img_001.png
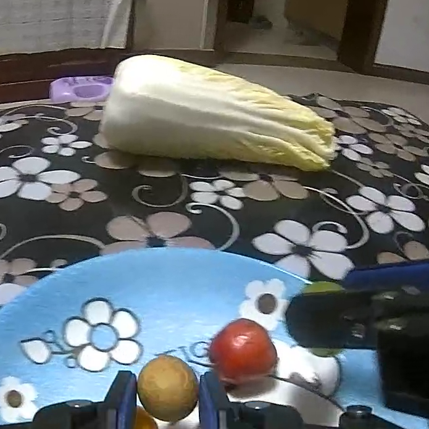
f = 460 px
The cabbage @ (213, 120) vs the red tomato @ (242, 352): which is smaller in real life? red tomato
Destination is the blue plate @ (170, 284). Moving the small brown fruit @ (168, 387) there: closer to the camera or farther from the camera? farther
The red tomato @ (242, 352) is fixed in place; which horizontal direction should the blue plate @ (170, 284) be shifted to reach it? right
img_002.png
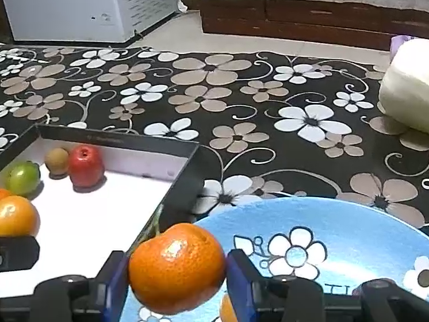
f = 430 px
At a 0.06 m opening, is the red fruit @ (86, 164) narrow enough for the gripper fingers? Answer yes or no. Yes.
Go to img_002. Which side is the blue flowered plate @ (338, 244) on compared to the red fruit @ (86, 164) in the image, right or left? right
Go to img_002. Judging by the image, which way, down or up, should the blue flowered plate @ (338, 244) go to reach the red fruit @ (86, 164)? up
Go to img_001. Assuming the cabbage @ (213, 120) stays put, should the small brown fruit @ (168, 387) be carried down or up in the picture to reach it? up
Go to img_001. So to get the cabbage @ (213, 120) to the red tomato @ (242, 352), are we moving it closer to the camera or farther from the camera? closer
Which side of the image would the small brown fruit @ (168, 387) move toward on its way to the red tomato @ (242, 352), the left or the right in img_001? right
